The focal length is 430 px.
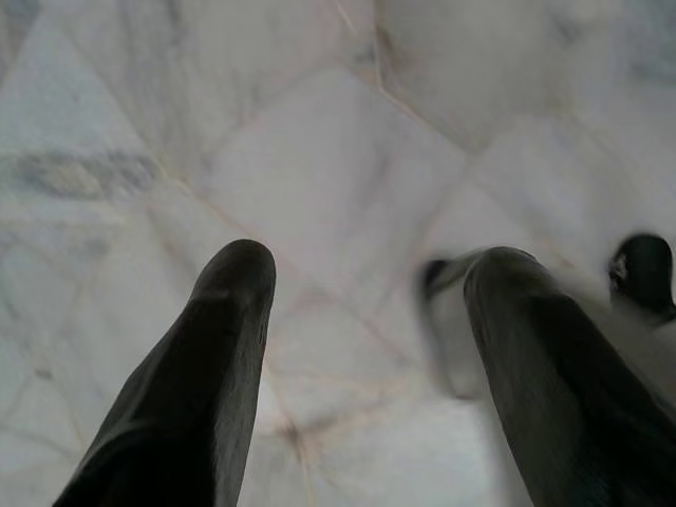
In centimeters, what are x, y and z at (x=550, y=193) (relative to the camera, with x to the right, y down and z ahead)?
(29.2, -8.5, 60.1)

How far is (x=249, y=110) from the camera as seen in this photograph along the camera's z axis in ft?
2.152

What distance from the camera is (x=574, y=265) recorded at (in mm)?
605

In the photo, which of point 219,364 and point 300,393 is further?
point 300,393

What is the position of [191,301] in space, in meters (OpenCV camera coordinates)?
(-0.026, 0.008, 0.074)

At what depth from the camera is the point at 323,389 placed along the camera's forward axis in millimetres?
678

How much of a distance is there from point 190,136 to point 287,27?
0.222 metres

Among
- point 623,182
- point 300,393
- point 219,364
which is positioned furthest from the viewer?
point 300,393

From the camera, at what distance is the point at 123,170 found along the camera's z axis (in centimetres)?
69.9

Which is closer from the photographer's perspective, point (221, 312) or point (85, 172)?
point (221, 312)

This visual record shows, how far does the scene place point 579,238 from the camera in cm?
60.1

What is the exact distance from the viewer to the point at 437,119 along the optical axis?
2.015 feet

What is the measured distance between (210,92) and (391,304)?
429 mm

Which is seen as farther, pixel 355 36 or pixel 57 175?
pixel 57 175

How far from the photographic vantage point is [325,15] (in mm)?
627

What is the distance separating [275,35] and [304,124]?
14.0 centimetres

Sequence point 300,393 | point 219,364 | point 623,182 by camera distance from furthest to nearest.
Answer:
point 300,393, point 623,182, point 219,364

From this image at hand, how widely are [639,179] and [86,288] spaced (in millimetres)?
872

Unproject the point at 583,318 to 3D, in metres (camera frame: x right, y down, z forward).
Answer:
(0.042, 0.011, 0.074)

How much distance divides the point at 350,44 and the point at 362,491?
2.240 ft

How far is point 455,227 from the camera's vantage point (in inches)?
24.52

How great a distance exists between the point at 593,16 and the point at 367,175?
0.369m

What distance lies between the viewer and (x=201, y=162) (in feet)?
2.217
